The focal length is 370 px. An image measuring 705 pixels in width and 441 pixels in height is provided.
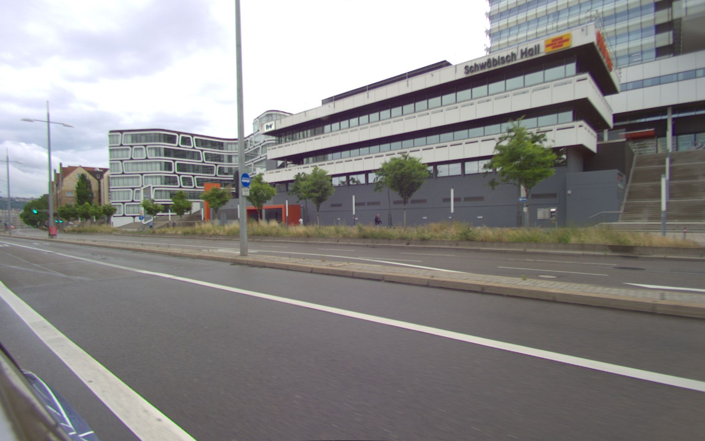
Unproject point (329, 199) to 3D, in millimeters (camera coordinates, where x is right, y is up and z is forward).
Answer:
(-1567, 1690, 32271)

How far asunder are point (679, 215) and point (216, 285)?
36.2m

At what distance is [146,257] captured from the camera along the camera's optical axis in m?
19.8

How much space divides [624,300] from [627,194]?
37805 mm

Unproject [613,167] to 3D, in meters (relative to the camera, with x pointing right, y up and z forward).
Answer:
(27.73, 5.27, 38.13)

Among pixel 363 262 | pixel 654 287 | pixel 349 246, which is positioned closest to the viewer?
pixel 654 287

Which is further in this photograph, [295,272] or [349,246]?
[349,246]

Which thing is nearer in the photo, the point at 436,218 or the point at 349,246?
the point at 349,246

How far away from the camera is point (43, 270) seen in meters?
15.4

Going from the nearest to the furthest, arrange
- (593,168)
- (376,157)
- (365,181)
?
(593,168) < (376,157) < (365,181)

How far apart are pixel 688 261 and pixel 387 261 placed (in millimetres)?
11288

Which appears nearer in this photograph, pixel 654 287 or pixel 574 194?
pixel 654 287

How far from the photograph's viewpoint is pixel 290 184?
207 ft

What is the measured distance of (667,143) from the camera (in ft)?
162

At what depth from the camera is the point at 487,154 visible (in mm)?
38966

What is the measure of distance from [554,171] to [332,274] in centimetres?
1607

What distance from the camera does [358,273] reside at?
33.6 ft

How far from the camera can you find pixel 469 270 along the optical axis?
39.2ft

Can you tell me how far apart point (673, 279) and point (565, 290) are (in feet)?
16.2

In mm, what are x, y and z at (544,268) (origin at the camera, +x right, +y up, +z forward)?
(6601, -1605, 12226)

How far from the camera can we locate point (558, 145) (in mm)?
34548

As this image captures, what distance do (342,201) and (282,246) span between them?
26030 millimetres

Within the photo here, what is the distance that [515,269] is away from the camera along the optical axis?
12.2 m
